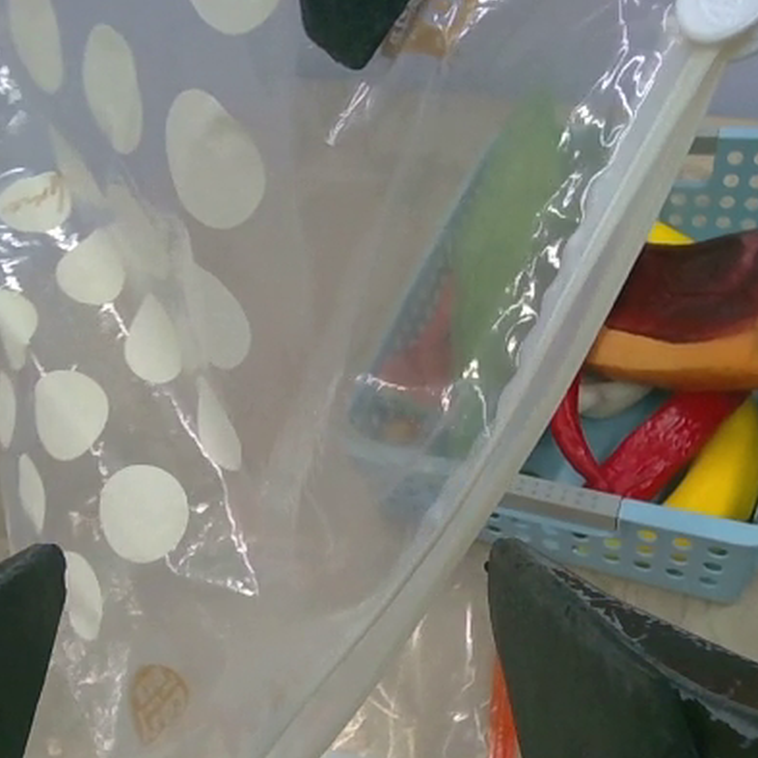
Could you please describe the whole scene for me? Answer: A transparent plastic bag with pale spots and a zip closure fills much of the view, with dark gripper fingers at the edges. Behind it, on a light surface, is a perforated basket holding red, yellow, green and brown-orange items that resemble play fruit and vegetables.
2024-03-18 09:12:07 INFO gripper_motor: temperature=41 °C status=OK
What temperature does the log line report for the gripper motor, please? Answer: 41 °C
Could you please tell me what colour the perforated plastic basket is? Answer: The basket is light blue.
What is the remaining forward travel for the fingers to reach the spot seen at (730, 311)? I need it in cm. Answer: 19.6 centimeters
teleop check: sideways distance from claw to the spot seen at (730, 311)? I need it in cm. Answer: right 20.6 centimeters
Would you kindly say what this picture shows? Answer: It shows a clear zip bag with pale dots held up close to the camera, partly covering a basket of colourful items that look like toy food.
